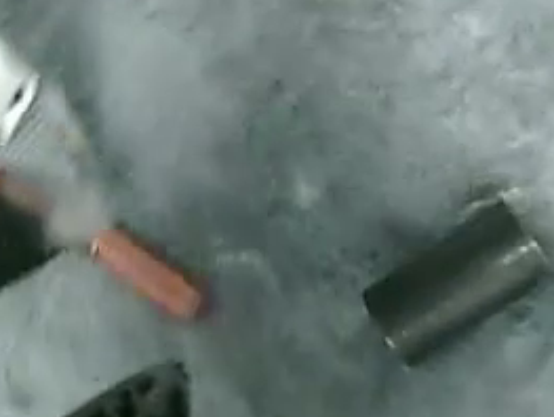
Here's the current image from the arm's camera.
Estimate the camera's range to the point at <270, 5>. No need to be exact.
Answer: ~23 centimeters
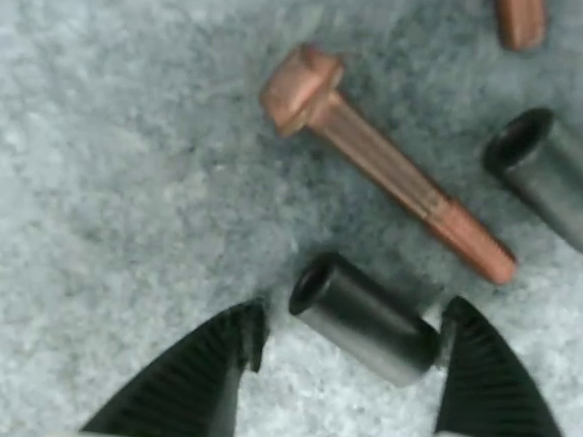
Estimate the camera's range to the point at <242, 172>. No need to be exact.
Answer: ~13 centimeters
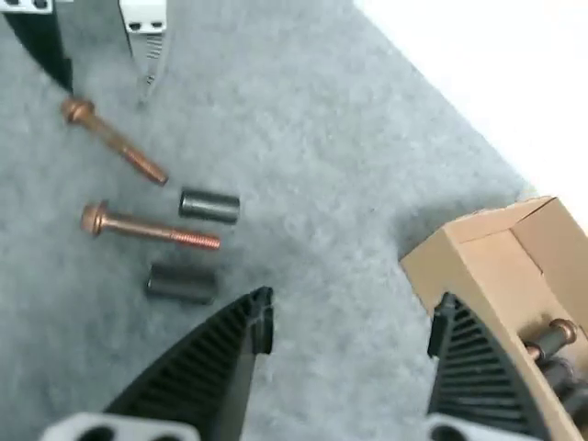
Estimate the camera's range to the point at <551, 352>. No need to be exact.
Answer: ~29 centimeters
